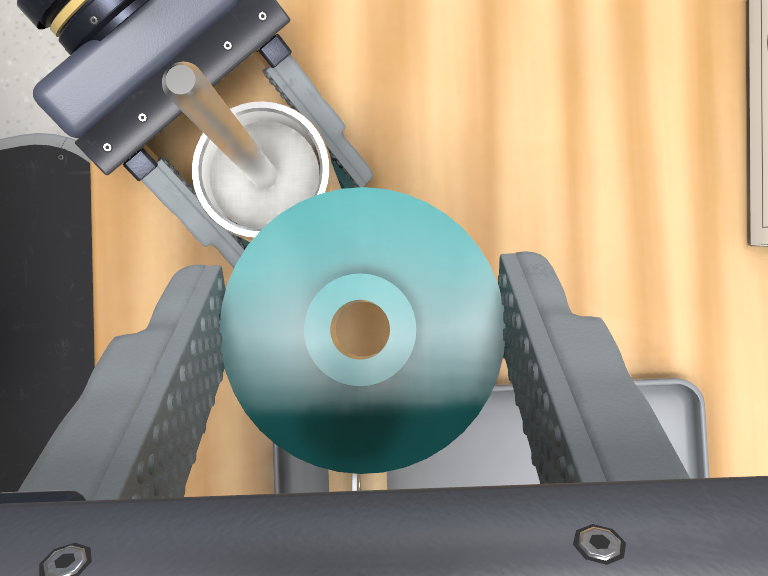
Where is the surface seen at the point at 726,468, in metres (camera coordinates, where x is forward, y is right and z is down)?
(0.402, 0.188, 0.099)

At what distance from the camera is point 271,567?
68mm

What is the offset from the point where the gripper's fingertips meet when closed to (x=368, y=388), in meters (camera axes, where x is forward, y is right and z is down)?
(-0.011, 0.001, 0.019)

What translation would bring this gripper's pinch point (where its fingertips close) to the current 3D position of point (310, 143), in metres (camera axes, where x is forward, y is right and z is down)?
(0.133, -0.025, -0.061)

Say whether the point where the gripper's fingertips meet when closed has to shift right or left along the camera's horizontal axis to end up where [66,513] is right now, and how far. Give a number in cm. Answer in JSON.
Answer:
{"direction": "left", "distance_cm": 2.8}

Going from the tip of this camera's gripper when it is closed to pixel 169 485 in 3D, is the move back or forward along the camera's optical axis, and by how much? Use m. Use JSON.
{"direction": "back", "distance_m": 0.049}

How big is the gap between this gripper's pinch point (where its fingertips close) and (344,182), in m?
0.230

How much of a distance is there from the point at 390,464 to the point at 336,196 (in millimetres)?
57

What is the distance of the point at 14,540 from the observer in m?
0.072

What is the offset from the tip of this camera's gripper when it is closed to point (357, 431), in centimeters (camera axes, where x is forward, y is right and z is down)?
(-1.1, -0.1, 2.8)

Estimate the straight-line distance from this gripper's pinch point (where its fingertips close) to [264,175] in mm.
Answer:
118

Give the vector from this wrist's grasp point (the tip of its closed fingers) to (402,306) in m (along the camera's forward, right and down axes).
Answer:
(-0.020, 0.008, 0.001)

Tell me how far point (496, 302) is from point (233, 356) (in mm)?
56

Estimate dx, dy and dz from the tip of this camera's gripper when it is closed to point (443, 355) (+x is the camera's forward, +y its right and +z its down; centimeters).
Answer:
(-1.0, 1.7, 1.2)

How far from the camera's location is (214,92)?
185mm

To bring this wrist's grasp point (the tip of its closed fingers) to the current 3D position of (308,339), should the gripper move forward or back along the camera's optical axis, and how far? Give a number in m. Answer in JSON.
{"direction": "back", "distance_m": 0.020}

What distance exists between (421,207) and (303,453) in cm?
5.7

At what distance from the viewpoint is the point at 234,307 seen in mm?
154

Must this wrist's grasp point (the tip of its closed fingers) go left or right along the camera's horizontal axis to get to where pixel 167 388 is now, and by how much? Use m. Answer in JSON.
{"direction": "left", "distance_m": 0.030}

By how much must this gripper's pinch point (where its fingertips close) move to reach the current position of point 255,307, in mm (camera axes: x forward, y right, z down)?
(-9, -22, 2)
